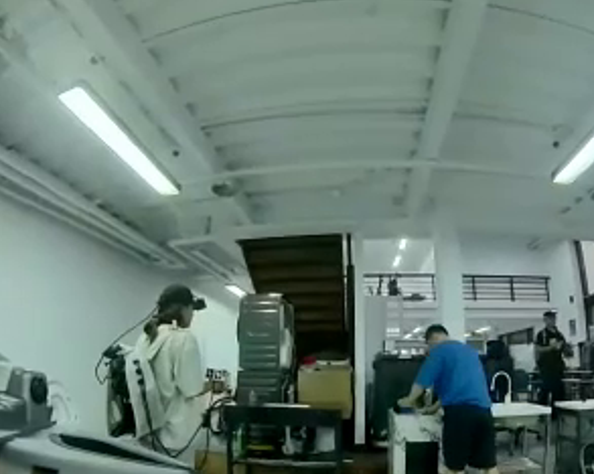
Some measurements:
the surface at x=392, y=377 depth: 275 cm
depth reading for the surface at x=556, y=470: 190 cm
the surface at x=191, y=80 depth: 193 cm
